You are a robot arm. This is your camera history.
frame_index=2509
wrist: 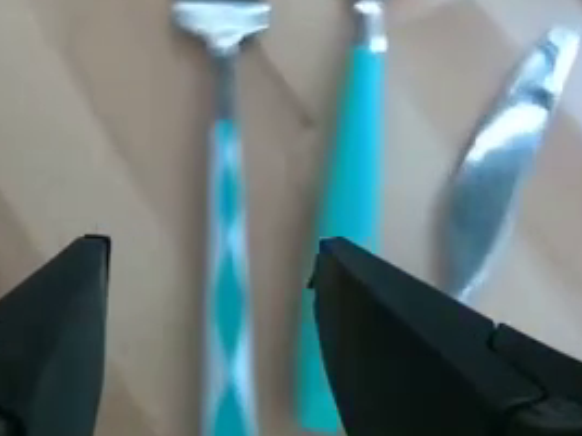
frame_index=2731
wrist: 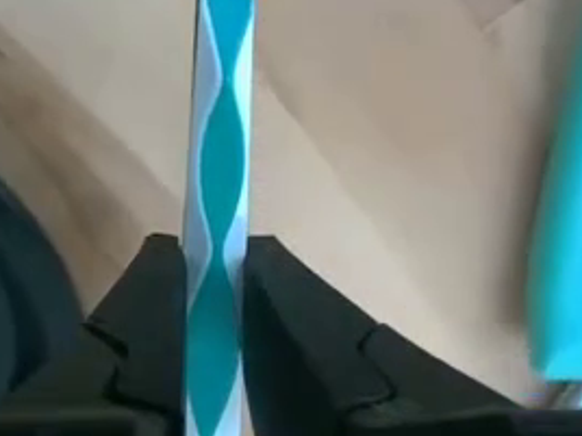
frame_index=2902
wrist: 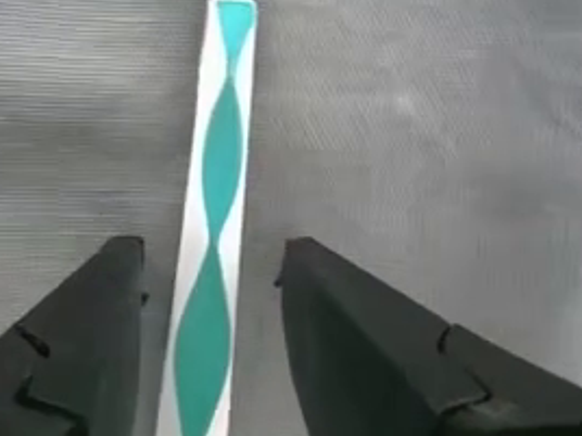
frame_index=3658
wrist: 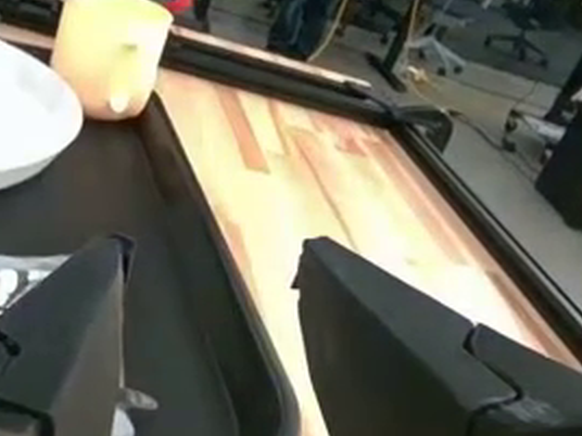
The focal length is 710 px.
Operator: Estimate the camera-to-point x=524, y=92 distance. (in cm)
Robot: 484.8
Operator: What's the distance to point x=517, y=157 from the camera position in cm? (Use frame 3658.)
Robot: 415.7
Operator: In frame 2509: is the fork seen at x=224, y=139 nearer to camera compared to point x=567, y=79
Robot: yes
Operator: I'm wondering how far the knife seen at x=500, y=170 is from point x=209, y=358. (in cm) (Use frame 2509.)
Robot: 10.9
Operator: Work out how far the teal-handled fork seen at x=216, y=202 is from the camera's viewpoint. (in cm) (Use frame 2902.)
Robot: 10.5
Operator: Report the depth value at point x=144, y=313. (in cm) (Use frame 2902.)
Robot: 10.8
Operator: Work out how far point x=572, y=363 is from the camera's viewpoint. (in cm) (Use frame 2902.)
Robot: 11.8
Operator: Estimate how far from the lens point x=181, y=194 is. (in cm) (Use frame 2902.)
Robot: 10.4
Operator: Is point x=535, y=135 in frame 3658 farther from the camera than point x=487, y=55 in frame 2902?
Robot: yes
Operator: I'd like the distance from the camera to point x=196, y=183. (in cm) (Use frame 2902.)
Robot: 10.4
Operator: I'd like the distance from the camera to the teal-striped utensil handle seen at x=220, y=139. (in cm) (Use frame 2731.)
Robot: 9.6
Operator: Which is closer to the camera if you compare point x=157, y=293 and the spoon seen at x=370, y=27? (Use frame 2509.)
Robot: point x=157, y=293
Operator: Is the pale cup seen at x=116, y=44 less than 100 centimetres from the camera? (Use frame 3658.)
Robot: yes
